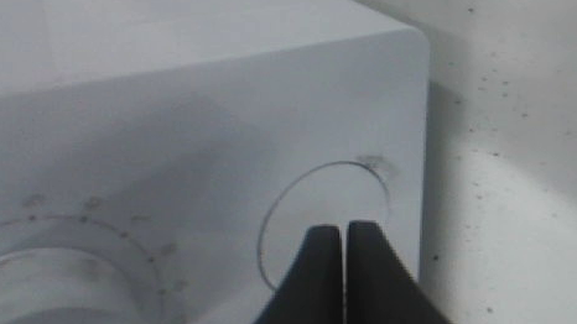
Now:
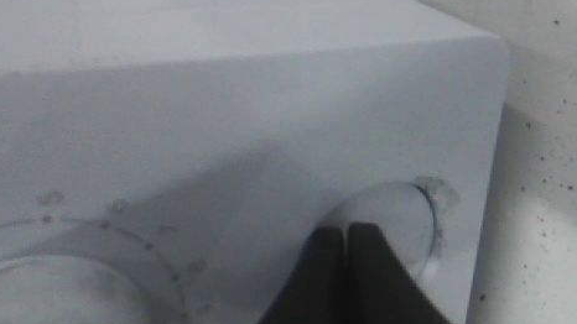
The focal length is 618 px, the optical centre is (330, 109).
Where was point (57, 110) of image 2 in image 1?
[34, 125]
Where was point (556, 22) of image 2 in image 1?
[471, 10]
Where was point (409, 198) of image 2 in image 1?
[355, 175]
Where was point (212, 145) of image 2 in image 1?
[172, 143]
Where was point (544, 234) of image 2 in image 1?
[479, 197]
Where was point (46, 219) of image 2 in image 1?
[31, 218]
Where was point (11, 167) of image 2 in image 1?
out of view
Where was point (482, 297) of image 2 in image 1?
[435, 257]
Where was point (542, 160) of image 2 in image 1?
[471, 131]
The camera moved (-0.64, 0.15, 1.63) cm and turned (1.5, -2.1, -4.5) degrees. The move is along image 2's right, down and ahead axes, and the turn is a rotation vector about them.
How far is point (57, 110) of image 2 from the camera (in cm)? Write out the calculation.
Match in image 1: (34, 125)
Lens distortion: small
Without the rotation = (34, 125) rotated by (-1.5, 2.1, 4.5) degrees = (60, 119)
Disparity in y = 119 − 110 = 9 px, too small to triangulate
Depth ≈ 8.4 cm
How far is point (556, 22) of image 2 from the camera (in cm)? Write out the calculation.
Match in image 1: (471, 10)
Lens distortion: small
Without the rotation = (471, 10) rotated by (-1.5, 2.1, 4.5) degrees = (501, 38)
Disparity in x = 501 − 556 = -55 px
Pixels from centre = 501 − 330 = 171 px
Depth = (focal length × move right − pixels from centre × move ahead) ÷ disparity = (618 × (-0.64) − 171 × 1.63) ÷ (-55) = (-395.52 − 278.73) ÷ (-55) = -674.25 ÷ (-55) = 12.3 cm
